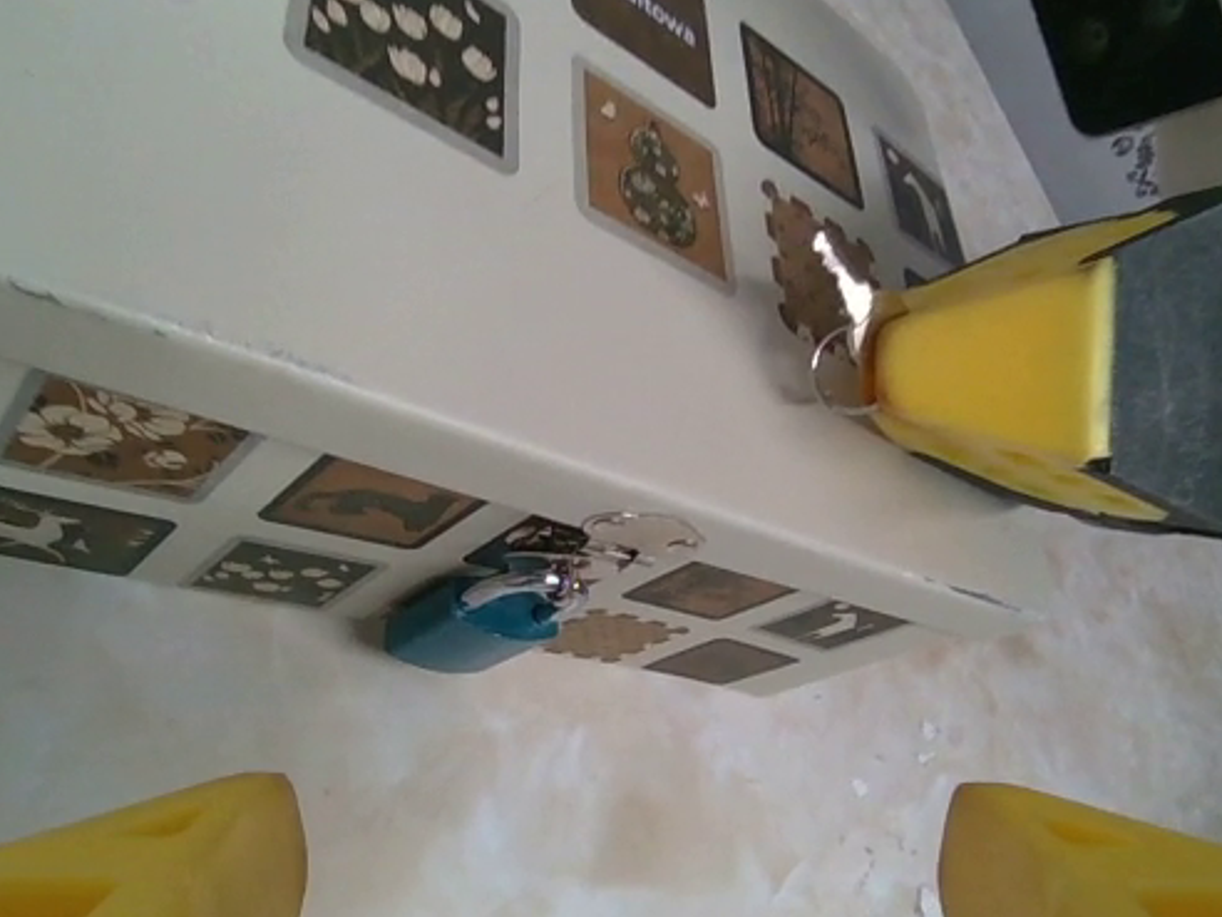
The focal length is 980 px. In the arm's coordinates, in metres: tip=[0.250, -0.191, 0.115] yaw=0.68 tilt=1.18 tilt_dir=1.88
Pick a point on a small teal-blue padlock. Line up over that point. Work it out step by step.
Small teal-blue padlock: at (455, 622)
Going straight down, the gripper lands at: (506, 861)
Offset right in the picture ≈ 0.021 m, after correcting for the viewing angle (in raw pixels, the point is left of the landing spot)
Offset up in the picture ≈ 0.051 m
Picture right, in the arm's axes = (cos(yaw), sin(yaw)) = (cos(0.68), sin(0.68)) = (0.778, 0.629)
Picture up, in the arm's axes = (-sin(yaw), cos(yaw)) = (-0.629, 0.778)
Move = offset right · picture right + offset up · picture up = 0.021 · (0.778, 0.629) + 0.051 · (-0.629, 0.778) = (-0.016, 0.053) m
Goal = tip + move = (0.250, -0.191) + (-0.016, 0.053) = (0.234, -0.138) m
Distance to move = √((-0.016)² + 0.053²) = 0.055 m
Lined up before the move (within 0.02 m)? 0.055 ≥ 0.02, so no
